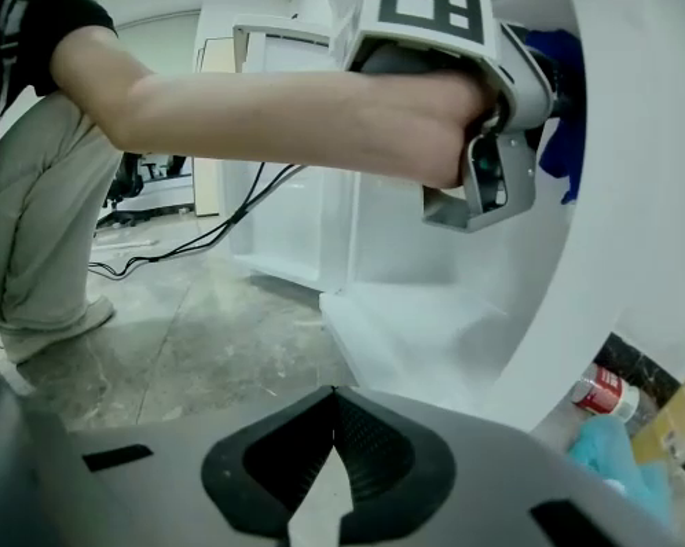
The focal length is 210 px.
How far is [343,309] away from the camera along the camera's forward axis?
30.0 centimetres

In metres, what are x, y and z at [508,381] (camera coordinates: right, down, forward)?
(0.107, 0.066, 0.103)

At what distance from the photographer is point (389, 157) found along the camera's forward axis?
10.4 centimetres

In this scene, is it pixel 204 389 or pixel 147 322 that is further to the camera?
pixel 147 322

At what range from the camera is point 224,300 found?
1.257 feet

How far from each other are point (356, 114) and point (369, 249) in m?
0.218

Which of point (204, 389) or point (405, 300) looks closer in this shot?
point (204, 389)

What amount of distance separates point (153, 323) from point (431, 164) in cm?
46.0

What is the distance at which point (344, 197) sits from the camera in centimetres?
28.1

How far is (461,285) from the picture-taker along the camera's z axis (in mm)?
312

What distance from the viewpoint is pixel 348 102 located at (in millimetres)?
83

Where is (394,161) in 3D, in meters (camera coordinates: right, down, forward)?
(0.029, -0.062, 0.107)

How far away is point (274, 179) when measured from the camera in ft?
1.201

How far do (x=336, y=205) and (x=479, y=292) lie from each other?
248 millimetres

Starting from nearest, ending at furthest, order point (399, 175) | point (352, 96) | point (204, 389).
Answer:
point (352, 96) < point (399, 175) < point (204, 389)

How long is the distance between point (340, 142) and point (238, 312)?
347 mm

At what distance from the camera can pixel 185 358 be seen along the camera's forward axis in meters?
0.234

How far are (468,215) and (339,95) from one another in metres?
0.098

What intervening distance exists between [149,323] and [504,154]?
50.8cm

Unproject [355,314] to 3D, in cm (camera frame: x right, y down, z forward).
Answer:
(1.9, 5.7, 29.0)

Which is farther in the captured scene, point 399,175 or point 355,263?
point 355,263

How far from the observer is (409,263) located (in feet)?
1.023

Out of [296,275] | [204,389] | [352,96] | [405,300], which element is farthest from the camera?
[296,275]
